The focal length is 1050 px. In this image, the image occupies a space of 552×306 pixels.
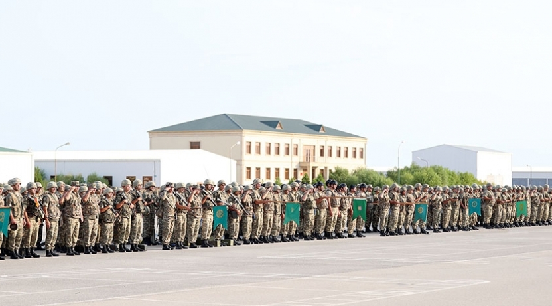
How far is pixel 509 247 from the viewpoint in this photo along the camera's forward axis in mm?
26441

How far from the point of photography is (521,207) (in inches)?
1721

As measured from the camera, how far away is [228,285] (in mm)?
15762

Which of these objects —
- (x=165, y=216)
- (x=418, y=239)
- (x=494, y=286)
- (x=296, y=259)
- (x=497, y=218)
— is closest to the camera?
(x=494, y=286)

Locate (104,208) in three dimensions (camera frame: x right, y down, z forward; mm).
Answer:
(-3959, 1287, 24313)

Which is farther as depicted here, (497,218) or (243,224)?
(497,218)

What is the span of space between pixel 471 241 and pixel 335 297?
16.6 meters

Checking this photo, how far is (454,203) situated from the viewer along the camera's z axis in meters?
38.8

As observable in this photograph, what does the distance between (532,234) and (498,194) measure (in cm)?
697

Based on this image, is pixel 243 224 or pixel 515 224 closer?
pixel 243 224

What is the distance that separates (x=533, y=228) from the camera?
136 feet

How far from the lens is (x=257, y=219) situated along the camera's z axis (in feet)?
94.3

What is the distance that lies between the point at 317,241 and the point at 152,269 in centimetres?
1100

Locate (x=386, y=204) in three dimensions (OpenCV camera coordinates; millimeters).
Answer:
(3583, 1679, 34138)

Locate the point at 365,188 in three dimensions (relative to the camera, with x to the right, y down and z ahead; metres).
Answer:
(3.00, 1.20, 35.14)

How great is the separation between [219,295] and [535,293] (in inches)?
172

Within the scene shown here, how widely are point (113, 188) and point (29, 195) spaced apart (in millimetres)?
3946

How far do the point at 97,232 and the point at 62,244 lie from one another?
0.83 m

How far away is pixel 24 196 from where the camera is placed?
75.3 ft

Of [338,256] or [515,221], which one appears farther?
[515,221]

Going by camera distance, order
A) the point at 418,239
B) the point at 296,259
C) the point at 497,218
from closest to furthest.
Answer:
the point at 296,259 → the point at 418,239 → the point at 497,218

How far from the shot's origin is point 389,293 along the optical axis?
14.6 metres

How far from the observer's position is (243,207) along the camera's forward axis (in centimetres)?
2813
